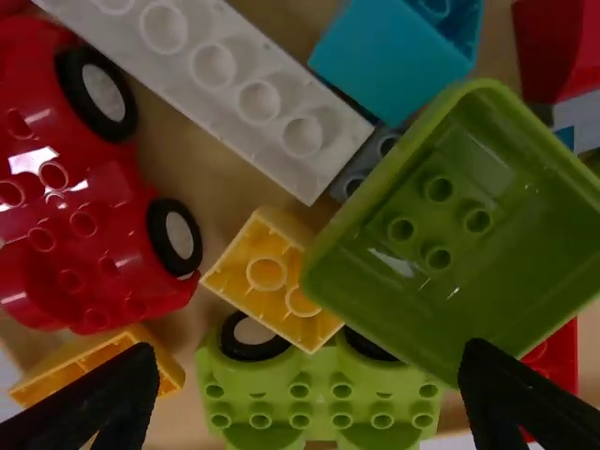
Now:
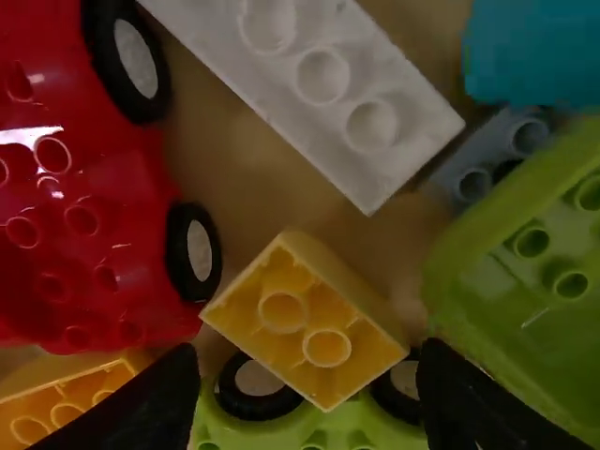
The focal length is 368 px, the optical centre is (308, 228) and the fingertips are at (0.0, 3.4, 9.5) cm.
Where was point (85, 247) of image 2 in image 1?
[89, 244]
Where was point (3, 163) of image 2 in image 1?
[17, 188]
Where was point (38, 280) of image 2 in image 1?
[59, 276]
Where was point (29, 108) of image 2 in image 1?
[30, 142]
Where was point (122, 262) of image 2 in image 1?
[118, 252]
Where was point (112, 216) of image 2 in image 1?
[105, 217]
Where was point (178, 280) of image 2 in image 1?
[165, 261]
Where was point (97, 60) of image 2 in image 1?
[70, 96]
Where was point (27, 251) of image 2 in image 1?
[47, 254]
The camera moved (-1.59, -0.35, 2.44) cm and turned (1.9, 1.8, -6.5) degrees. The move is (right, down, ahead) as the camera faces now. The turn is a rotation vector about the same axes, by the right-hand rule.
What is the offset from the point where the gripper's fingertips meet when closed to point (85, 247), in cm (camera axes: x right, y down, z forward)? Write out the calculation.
Same point in image 1: (89, 244)
Lens distortion: small
Corrected for the turn = (89, 244) rotated by (-1.9, -1.8, 6.5) degrees = (72, 231)
Disparity in y = 231 - 247 = -16 px
Pixels from centre = 231 - 228 = 3 px
Depth = (focal length × move down - pixels from centre × move ahead) / disparity = (368 × (-0.35) - 3 × 2.44) / (-16) = (-128.8 - 7.32) / (-16) = -136.12 / (-16) = 8.5 cm
Right of the camera = (x - centre x) × depth / focal length = (85 - 308) × 8.5 / 368 = -5.2 cm
Down from the camera = (y - centre y) × depth / focal length = (247 - 228) × 8.5 / 368 = 0.4 cm
From the fingertips = (right, down, depth) - fingertips = (-5.2, 0.4, 8.5) - (0.0, 3.4, 9.5) = (-5.2, -3.0, -1.0) cm
Is that point where the fingertips would close? no
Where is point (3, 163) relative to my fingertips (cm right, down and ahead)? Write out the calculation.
Same point in image 1: (17, 188)
Lens distortion: small, but there's too little parallax to triangulate reliably
Depth ≈ 8.3 cm
Right of the camera = (x - centre x) × depth / focal length = (3 - 308) × 8.3 / 368 = -6.9 cm
Down from the camera = (y - centre y) × depth / focal length = (163 - 228) × 8.3 / 368 = -1.5 cm
From the fingertips = (right, down, depth) - fingertips = (-6.9, -1.5, 8.3) - (0.0, 3.4, 9.5) = (-6.9, -4.9, -1.2) cm
Is that point where the fingertips would close? no
